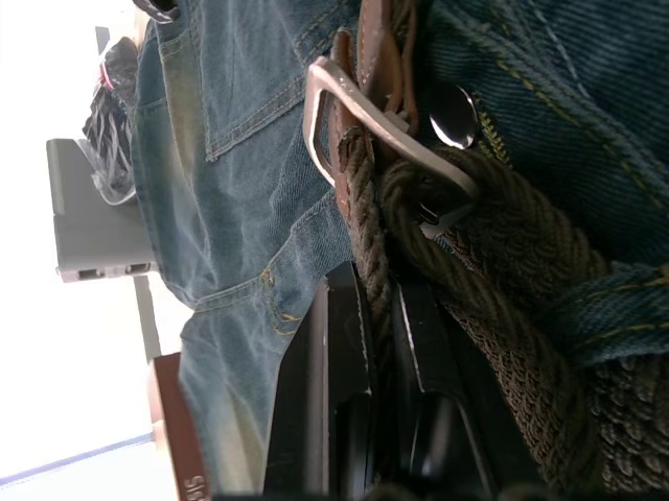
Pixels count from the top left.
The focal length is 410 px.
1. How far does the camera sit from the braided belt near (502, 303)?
2.9 in.
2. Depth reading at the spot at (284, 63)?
7.0 in.
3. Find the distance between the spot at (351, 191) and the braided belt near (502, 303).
1.4 in.
